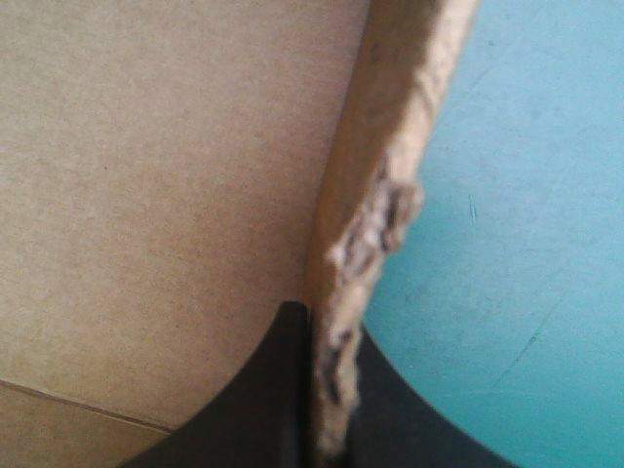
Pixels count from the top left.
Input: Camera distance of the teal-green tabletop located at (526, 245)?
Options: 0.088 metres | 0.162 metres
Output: 0.162 metres
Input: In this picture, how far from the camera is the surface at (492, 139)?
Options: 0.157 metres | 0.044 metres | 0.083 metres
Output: 0.157 metres
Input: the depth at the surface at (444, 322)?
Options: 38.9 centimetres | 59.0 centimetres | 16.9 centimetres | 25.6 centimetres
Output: 16.9 centimetres
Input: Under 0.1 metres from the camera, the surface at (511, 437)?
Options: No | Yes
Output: No
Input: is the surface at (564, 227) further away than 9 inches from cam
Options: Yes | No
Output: No
